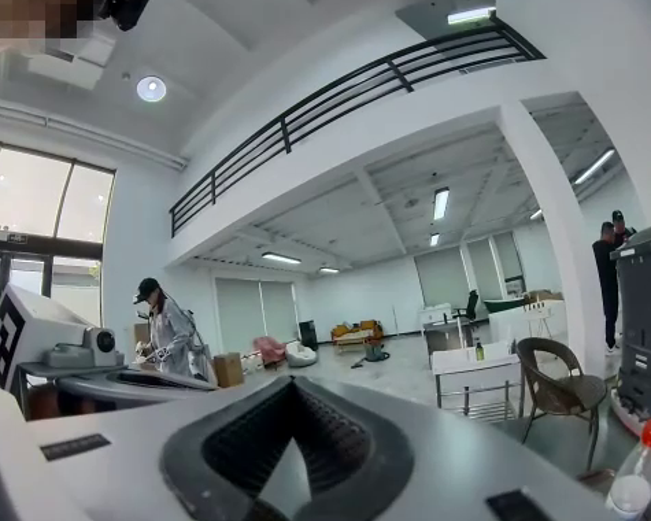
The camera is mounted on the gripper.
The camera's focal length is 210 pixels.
Q1. In terms of distance from the camera, by what margin does point (468, 241) exceed point (415, 183) (meters)? Tell me briefly.
A1. The camera's distance to point (468, 241) is greater than its distance to point (415, 183) by 2.47 meters.

Q2. How far from the camera would you say point (209, 119) is (meters)? Tell me briefly.
A2. Along the camera's viewing axis, point (209, 119) is 3.09 meters out.

Q3. Tell me how far into the scene point (389, 300) sits, measured from the camera. Give it in meters. Tell me briefly.
A3. Point (389, 300) appears at a camera distance of 5.69 meters.

Q4. Find the distance between point (237, 84) and the camera. Give it in meters. Tell me briefly.
A4. The camera is separated from point (237, 84) by 2.84 meters.

